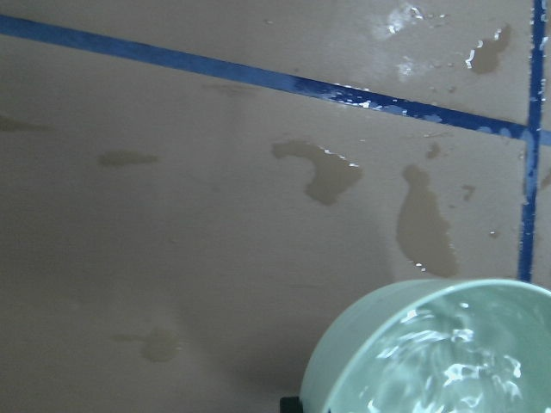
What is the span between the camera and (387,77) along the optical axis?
239 mm

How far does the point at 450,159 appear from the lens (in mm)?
245

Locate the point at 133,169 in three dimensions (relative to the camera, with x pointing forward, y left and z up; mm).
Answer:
(207, 74, 20)

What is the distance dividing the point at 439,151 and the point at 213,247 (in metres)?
0.147

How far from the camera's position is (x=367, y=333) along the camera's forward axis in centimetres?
14.7

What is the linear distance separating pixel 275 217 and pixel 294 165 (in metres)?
0.031

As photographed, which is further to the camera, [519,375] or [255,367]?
[255,367]

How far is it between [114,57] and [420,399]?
0.225 meters

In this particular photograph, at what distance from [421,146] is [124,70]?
0.568 ft

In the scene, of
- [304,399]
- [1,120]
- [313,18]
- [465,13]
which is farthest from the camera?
[465,13]

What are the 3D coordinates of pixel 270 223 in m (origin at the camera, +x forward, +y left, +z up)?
(0.220, 0.003, -0.008)

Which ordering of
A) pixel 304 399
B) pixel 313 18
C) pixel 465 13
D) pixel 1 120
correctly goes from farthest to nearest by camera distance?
1. pixel 465 13
2. pixel 313 18
3. pixel 1 120
4. pixel 304 399

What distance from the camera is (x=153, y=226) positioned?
0.208m

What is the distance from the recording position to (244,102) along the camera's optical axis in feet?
0.723

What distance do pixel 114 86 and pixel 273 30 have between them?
0.092 m

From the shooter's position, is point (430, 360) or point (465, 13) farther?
point (465, 13)

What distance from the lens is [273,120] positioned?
0.223m

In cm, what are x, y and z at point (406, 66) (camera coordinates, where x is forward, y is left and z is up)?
(24.1, -7.9, 8.6)

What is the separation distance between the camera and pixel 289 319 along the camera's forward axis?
0.220 meters

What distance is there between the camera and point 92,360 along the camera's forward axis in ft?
0.654

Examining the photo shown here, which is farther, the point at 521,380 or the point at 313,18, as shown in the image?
the point at 313,18

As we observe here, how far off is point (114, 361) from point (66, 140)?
114 mm

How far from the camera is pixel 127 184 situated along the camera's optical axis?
20.6cm
